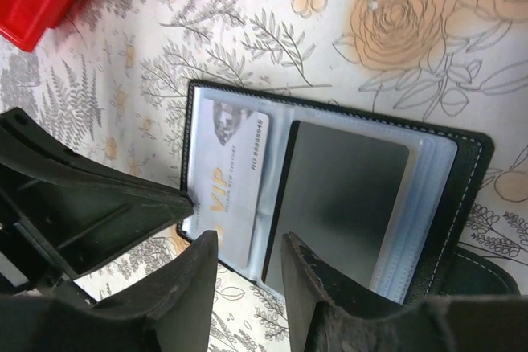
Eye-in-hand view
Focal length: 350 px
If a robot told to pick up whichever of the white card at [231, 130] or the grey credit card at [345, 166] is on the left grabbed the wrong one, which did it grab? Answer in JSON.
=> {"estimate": "the grey credit card"}
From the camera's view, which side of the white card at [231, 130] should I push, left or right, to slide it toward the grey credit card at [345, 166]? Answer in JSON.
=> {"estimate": "left"}
